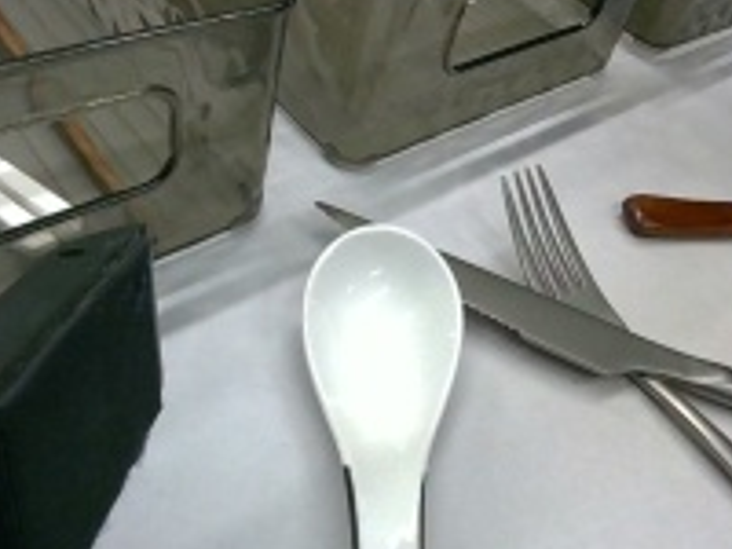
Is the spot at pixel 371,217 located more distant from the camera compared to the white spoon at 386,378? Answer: Yes
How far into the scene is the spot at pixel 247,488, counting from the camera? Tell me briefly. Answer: Depth: 18.8 centimetres.
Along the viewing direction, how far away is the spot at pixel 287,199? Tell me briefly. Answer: Its depth is about 25.2 centimetres.
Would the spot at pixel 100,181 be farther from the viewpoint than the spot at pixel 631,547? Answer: Yes
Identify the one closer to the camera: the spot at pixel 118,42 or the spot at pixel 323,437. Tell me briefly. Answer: It's the spot at pixel 118,42.
